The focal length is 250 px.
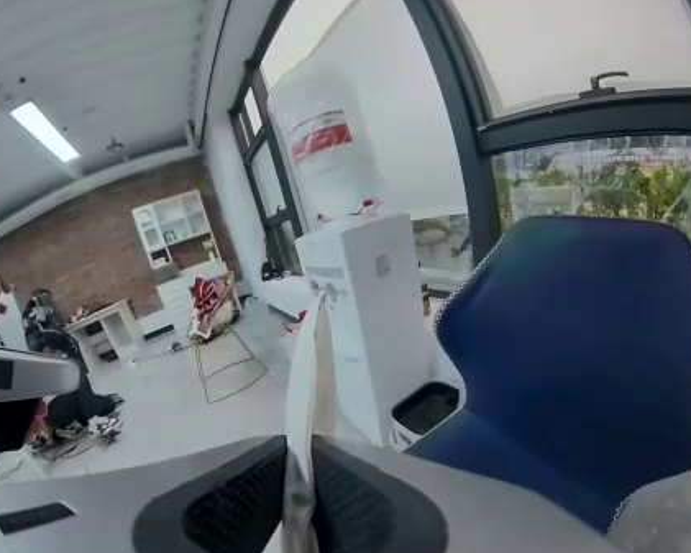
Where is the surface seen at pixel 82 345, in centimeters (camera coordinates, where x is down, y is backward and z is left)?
(88.6, -228.4, 375.5)

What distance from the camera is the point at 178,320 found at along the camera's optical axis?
293.3cm

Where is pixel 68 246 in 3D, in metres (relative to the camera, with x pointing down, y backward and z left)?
(-0.639, -2.396, 4.123)

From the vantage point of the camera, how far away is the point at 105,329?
8.075 feet

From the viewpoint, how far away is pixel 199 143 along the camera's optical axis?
335.3cm

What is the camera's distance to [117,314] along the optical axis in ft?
8.447

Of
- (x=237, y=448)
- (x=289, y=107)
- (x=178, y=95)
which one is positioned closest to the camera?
(x=237, y=448)

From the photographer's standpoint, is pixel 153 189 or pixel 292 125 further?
pixel 153 189

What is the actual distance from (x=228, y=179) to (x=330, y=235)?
2.867 m

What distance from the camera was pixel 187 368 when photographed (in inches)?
75.89

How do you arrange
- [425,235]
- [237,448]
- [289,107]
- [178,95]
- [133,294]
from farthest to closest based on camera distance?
1. [133,294]
2. [178,95]
3. [425,235]
4. [289,107]
5. [237,448]

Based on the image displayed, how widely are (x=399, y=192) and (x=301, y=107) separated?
780mm

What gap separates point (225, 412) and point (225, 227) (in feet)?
10.385

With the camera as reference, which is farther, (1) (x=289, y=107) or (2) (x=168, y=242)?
(2) (x=168, y=242)

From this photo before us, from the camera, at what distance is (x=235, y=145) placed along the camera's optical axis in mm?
2905

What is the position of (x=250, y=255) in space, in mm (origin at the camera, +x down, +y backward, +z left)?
(-316, -3255, 1290)

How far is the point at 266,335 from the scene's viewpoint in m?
2.332

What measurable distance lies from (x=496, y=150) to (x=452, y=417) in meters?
0.904

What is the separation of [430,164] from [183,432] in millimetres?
2000

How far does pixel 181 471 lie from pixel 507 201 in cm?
117.1

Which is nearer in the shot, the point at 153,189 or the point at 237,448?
the point at 237,448

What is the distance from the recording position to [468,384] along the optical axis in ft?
1.575

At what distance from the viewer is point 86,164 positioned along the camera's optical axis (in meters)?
2.385
